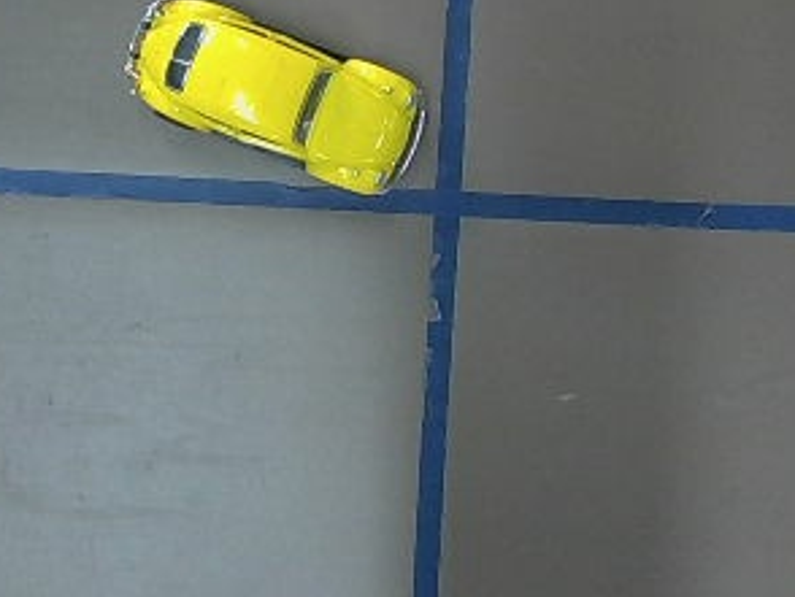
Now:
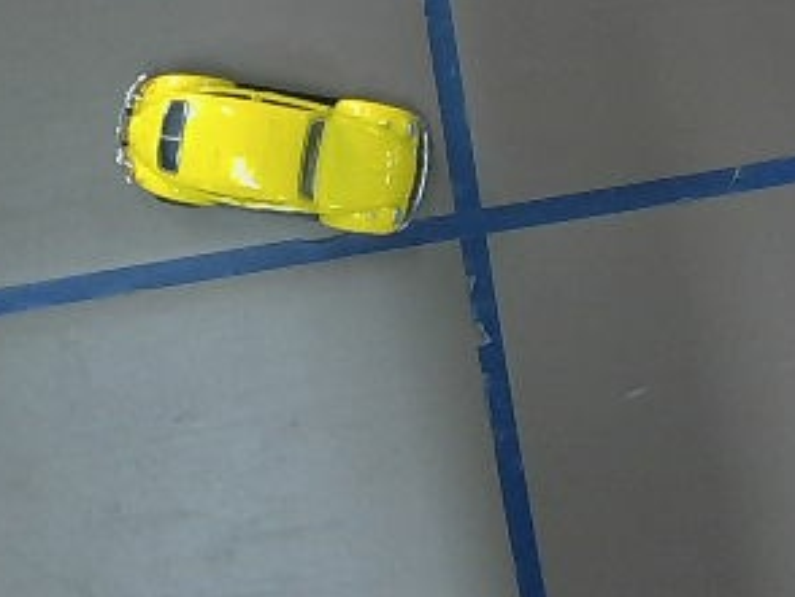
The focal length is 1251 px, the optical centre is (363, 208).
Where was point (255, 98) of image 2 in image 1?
[271, 38]
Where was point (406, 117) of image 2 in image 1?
[409, 88]
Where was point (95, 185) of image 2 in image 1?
[99, 88]
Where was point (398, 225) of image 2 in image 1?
[379, 189]
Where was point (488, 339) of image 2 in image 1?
[439, 316]
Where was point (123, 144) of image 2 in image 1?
[134, 55]
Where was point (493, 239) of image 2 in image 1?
[465, 222]
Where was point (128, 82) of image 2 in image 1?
out of view
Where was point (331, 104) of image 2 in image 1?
[341, 59]
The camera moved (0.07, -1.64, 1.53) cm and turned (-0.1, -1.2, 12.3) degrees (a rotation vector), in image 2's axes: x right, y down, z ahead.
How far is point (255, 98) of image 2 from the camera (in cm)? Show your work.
Same point in image 1: (271, 38)
Lens distortion: small
Corrected for the turn = (271, 38) rotated by (0.1, 1.2, -12.3) degrees = (263, 57)
Parallax in y = 57 − 98 = -41 px
Pixels from centre = 57 − 208 = -151 px
Depth = (focal length × move down − pixels from centre × move ahead) ÷ parallax = (1251 × (-1.64) − (-151) × 1.53) ÷ (-41) = (-2051.64 − (-231.03)) ÷ (-41) = -1820.61 ÷ (-41) = 44.4 cm
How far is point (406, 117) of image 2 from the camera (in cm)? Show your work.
Same point in image 1: (409, 88)
Lens distortion: small
Corrected for the turn = (409, 88) rotated by (0.1, 1.2, -12.3) degrees = (408, 76)
Parallax in y = 76 − 117 = -41 px
Pixels from centre = 76 − 208 = -132 px
Depth = (focal length × move down − pixels from centre × move ahead) ÷ parallax = (1251 × (-1.64) − (-132) × 1.53) ÷ (-41) = (-2051.64 − (-201.96)) ÷ (-41) = -1849.68 ÷ (-41) = 45.1 cm
